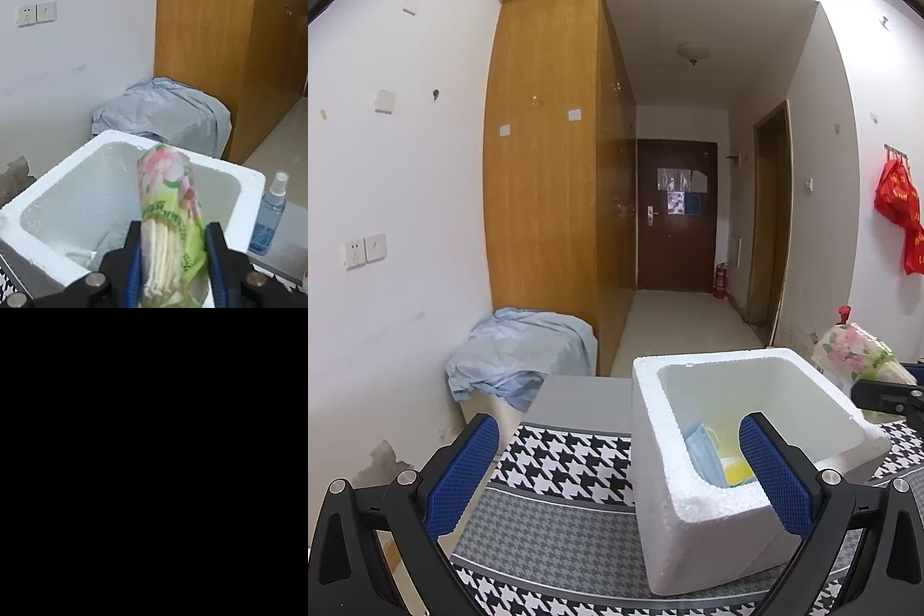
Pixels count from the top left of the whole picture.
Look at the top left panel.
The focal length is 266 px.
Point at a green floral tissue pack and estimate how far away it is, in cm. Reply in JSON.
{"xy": [172, 212], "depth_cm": 9.8}
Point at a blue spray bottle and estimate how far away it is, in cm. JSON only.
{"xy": [270, 217], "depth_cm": 32.0}
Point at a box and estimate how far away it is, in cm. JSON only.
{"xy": [36, 212], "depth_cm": 19.3}
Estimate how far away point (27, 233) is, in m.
0.161
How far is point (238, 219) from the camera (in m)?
0.190
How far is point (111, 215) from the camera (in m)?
0.306
